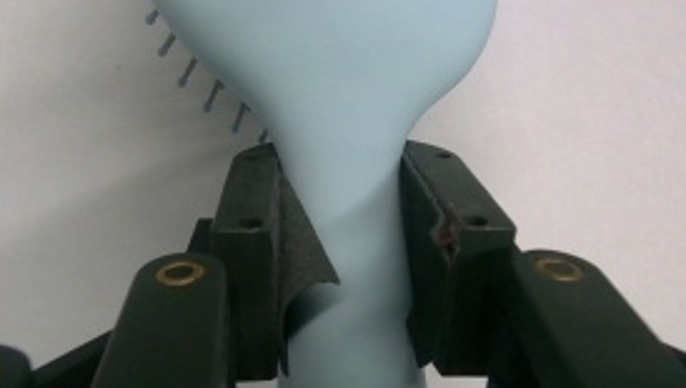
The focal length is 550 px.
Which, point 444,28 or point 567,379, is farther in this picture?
point 444,28

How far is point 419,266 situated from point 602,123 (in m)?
0.122

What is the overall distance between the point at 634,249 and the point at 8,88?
187 mm

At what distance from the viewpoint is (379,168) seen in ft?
0.306

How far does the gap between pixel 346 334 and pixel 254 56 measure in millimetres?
47

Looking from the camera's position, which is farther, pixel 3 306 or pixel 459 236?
pixel 3 306

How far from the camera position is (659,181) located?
0.596 feet

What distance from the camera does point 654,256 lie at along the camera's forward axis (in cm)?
17.5

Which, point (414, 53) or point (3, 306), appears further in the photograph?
point (3, 306)

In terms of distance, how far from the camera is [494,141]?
170mm

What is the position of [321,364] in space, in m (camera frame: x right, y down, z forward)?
(-0.003, 0.027, 0.084)

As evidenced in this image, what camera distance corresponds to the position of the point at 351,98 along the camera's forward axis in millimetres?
90

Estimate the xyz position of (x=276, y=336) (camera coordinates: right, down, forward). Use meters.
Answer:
(-0.010, 0.021, 0.079)

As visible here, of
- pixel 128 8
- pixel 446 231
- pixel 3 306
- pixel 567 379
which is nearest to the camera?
pixel 567 379

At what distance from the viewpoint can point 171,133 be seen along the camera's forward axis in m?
0.146

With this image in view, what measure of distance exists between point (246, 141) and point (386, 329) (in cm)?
8.0

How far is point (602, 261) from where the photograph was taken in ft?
0.555

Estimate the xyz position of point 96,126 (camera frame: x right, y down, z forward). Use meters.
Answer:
(-0.065, -0.018, 0.141)

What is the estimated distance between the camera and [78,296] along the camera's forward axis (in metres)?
0.131

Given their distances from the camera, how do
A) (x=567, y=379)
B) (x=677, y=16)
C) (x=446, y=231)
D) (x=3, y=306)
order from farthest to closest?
(x=677, y=16) > (x=3, y=306) > (x=446, y=231) > (x=567, y=379)

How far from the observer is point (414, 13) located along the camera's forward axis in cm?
9.2

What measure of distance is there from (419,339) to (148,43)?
0.367ft
